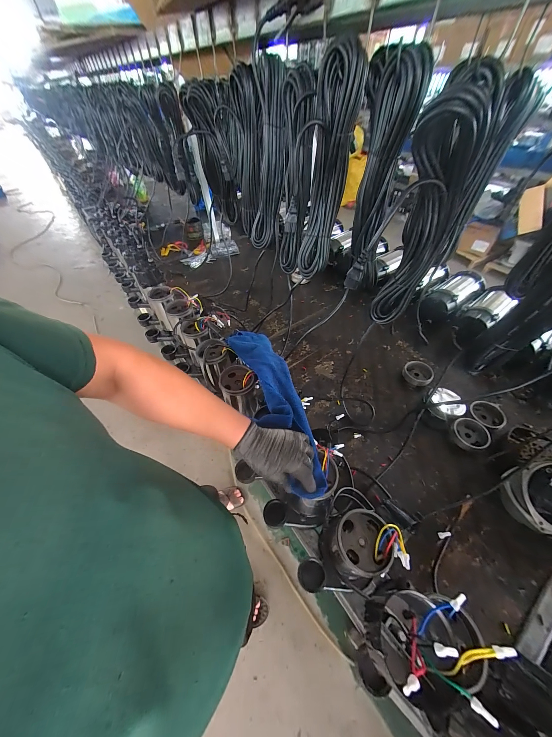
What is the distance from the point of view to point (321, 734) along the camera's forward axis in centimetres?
85.2

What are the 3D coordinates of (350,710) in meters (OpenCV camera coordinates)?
(0.268, 1.230, 0.881)

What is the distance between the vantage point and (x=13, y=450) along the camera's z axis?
0.538 feet

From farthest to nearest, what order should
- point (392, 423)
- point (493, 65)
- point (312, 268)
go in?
1. point (392, 423)
2. point (312, 268)
3. point (493, 65)

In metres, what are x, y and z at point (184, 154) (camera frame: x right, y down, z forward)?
(-0.295, -0.689, 0.788)

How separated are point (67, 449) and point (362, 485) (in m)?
0.63

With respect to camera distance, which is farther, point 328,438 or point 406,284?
point 328,438

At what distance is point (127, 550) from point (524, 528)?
31.53 inches

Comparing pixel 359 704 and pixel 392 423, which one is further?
pixel 359 704

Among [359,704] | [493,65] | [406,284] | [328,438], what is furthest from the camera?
[359,704]

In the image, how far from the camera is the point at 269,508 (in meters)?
0.56

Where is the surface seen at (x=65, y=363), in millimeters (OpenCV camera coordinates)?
(-234, -5, 272)

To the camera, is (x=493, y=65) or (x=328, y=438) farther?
(x=328, y=438)

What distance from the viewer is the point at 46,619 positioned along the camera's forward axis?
0.15m

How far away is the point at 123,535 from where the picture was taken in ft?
0.69

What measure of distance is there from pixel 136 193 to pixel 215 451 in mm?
2196

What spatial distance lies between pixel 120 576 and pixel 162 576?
0.04 meters

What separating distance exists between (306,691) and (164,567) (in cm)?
124.7

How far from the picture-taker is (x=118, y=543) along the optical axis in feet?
0.67

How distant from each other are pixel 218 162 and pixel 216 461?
4.567 ft

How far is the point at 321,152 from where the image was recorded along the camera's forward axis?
0.45 metres

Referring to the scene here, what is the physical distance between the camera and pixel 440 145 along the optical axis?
1.019 ft

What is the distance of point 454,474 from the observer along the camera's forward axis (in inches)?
25.12
